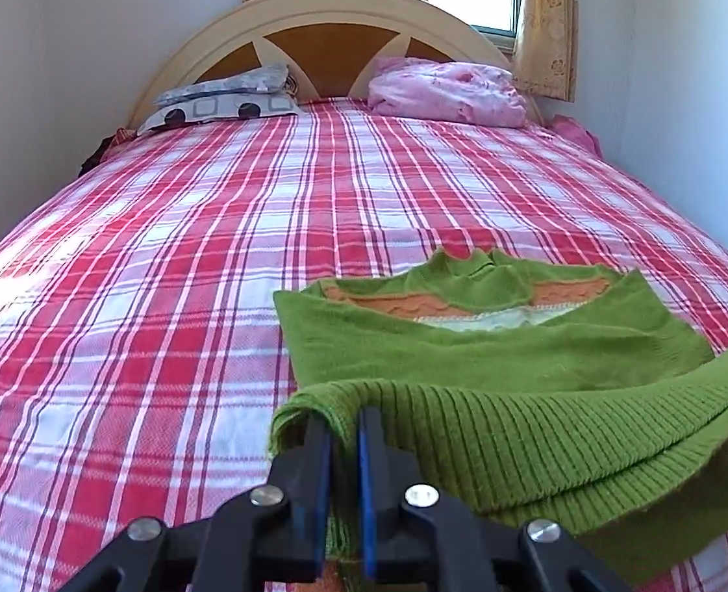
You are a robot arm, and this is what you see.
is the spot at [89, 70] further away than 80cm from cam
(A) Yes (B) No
(A) Yes
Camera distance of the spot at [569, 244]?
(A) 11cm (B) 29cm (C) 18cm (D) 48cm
(D) 48cm
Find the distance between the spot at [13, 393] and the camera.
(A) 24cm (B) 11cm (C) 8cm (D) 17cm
(A) 24cm
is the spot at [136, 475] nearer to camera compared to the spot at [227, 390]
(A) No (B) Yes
(B) Yes
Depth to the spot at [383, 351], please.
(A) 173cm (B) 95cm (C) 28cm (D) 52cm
(C) 28cm
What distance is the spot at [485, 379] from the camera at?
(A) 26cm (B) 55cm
(A) 26cm
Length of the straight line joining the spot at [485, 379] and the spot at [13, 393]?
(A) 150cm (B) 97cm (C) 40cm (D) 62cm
(C) 40cm
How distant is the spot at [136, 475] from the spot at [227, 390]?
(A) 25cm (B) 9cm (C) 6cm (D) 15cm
(B) 9cm
